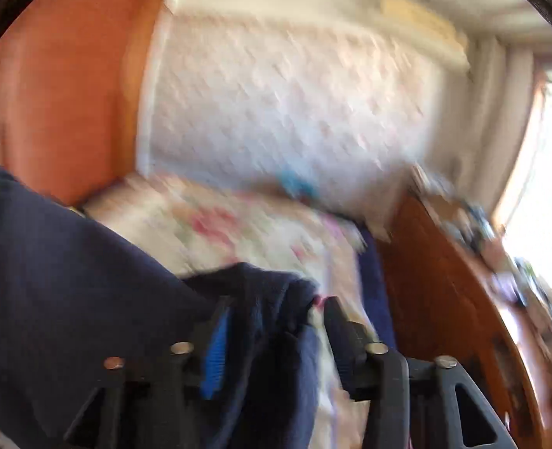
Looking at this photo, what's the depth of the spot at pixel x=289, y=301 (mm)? Looks like 123 mm.
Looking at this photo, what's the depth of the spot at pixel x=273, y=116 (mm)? Looks like 1847 mm.
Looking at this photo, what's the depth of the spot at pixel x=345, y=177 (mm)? Looks like 2009 mm.
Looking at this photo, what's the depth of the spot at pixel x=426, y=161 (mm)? Looks like 1845 mm.
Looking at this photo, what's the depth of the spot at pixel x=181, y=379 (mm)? Looks like 56 mm.
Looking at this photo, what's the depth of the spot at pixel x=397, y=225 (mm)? Looks like 1848 mm.
